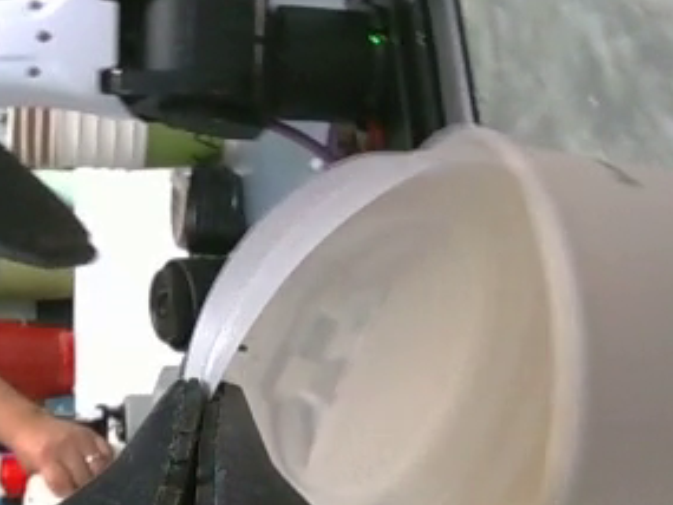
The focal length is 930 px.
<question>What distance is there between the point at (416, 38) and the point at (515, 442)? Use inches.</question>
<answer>around 14.0 inches</answer>
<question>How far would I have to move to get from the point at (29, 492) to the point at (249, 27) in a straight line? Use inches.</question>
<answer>around 31.6 inches</answer>
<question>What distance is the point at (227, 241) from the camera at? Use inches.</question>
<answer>around 35.1 inches</answer>
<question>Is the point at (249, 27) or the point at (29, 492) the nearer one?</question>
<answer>the point at (249, 27)</answer>
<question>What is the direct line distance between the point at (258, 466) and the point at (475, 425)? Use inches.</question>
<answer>around 3.0 inches</answer>
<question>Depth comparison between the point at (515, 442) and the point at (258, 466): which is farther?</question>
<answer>the point at (515, 442)</answer>
